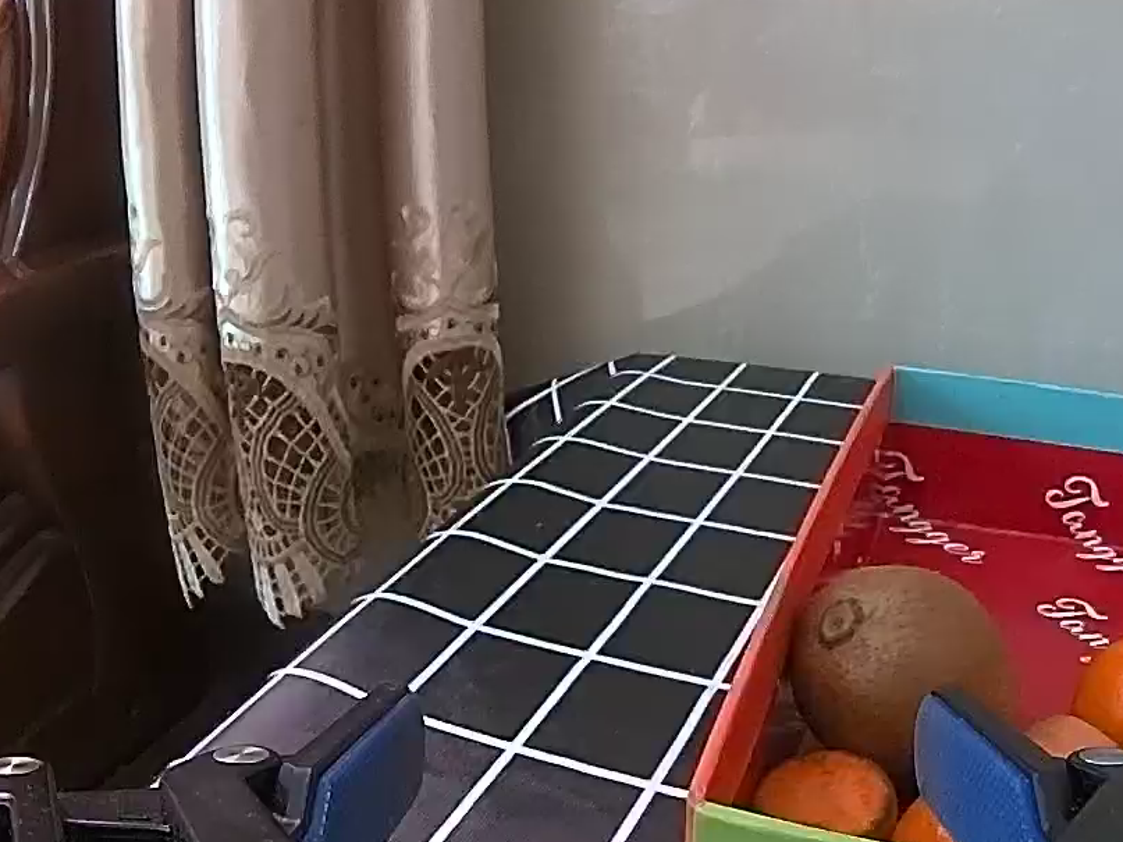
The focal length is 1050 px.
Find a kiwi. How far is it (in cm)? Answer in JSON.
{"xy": [885, 639], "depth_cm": 21.1}
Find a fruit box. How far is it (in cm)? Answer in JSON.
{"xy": [1094, 521], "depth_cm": 35.2}
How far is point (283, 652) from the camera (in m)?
0.58
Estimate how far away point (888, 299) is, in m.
0.55
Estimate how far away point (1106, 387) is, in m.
0.52
